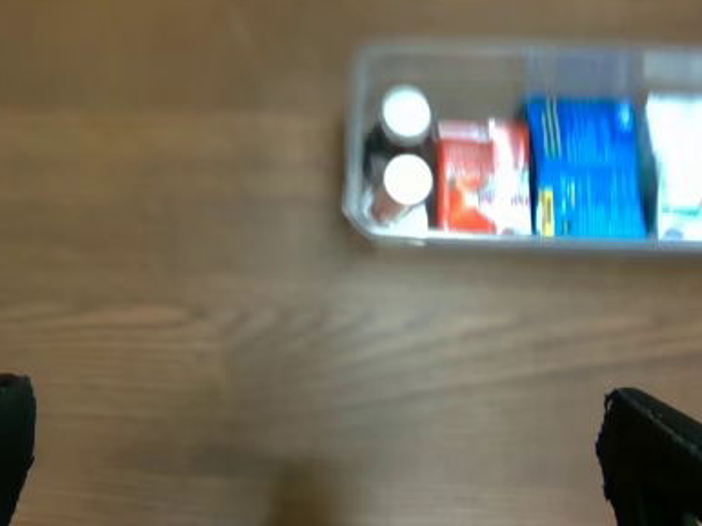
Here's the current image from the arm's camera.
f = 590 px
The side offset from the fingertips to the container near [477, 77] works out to fourteen centimetres to the right.
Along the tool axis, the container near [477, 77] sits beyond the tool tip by forty-two centimetres.
